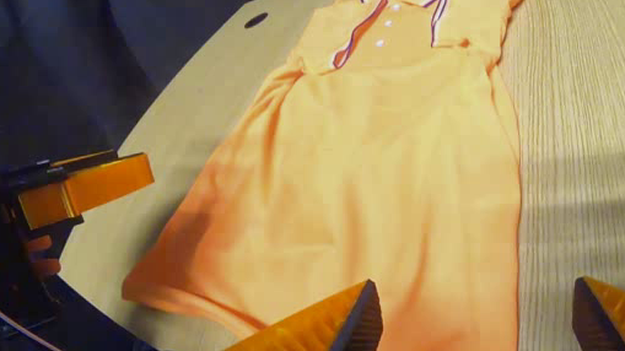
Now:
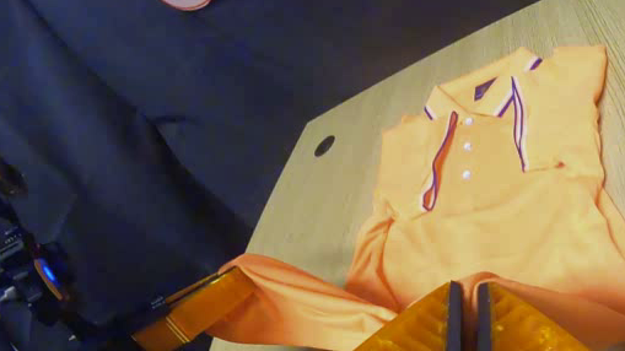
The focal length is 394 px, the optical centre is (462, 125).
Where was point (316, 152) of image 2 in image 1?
[246, 25]
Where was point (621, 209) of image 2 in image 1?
[508, 83]
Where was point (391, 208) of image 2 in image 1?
[302, 62]
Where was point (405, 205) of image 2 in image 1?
[317, 61]
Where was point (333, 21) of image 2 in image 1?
out of view
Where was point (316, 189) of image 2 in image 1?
[235, 53]
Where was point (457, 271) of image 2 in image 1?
[347, 116]
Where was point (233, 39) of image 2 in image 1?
out of view
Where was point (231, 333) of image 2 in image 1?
moved
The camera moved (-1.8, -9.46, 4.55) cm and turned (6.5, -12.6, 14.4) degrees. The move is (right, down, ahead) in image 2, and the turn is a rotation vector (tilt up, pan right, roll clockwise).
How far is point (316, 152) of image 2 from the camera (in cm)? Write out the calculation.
In image 1: (246, 25)
Lens distortion: too large to triangulate
Depth by eye ≈ 66.6 cm
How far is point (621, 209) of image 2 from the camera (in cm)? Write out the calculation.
In image 1: (508, 83)
Lens distortion: too large to triangulate
Depth by eye ≈ 27.6 cm
